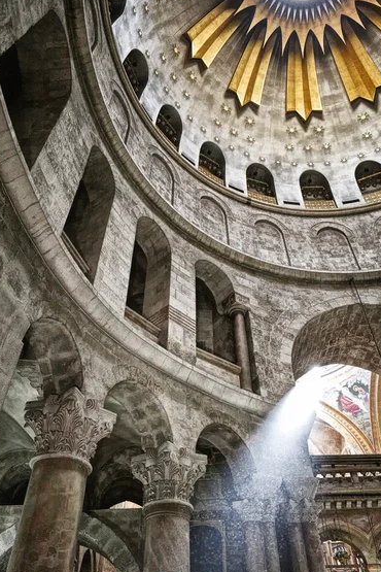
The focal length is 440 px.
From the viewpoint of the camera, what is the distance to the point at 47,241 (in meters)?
6.28

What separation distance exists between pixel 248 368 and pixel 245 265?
333cm

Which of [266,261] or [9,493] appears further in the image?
[266,261]

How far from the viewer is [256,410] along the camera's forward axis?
912 centimetres

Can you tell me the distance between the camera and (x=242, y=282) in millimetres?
11891

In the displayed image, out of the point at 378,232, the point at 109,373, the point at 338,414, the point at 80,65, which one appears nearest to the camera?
the point at 109,373

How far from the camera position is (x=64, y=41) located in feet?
27.2

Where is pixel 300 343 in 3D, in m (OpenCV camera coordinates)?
(2.99, 1.57, 12.05)

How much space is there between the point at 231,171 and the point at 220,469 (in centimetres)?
974

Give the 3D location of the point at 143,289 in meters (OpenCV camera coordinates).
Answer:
(-1.25, 0.08, 11.75)

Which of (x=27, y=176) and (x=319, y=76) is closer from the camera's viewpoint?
(x=27, y=176)

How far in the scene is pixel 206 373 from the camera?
860 centimetres

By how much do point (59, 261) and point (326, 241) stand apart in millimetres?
10271

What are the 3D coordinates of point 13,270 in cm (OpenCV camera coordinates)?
(-228, -20, 569)

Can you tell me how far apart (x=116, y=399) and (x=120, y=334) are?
1.25m

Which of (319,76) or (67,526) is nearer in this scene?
(67,526)

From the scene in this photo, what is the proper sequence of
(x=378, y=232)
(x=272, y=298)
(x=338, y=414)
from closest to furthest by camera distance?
(x=272, y=298) → (x=378, y=232) → (x=338, y=414)

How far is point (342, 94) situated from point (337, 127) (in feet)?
4.79

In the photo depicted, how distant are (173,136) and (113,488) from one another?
34.8 ft

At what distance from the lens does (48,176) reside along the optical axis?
23.6 feet

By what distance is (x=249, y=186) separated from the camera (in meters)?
16.0

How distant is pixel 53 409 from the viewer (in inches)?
250

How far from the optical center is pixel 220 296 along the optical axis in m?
11.9
